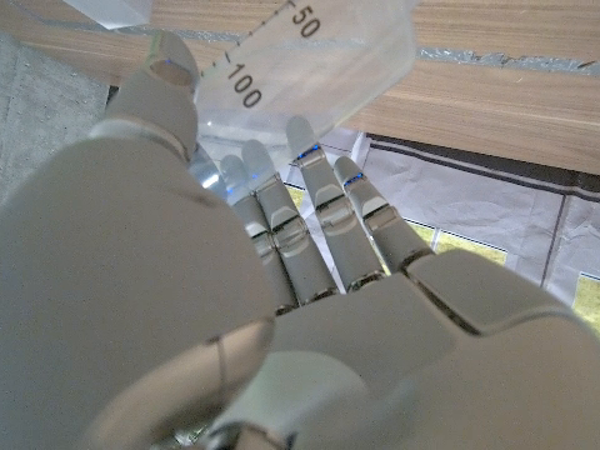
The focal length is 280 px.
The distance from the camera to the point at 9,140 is 65 centimetres.
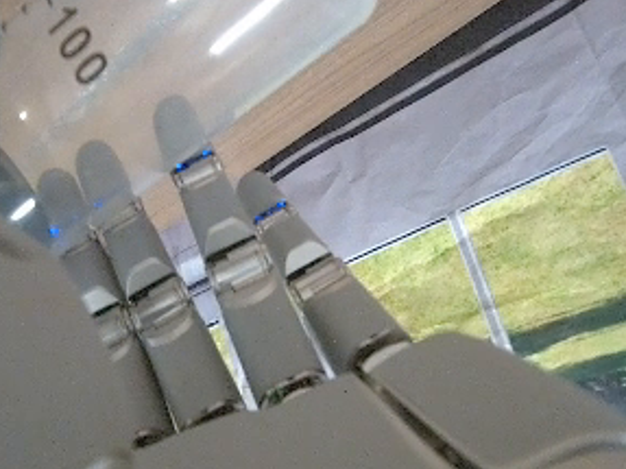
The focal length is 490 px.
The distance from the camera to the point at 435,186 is 49 centimetres.
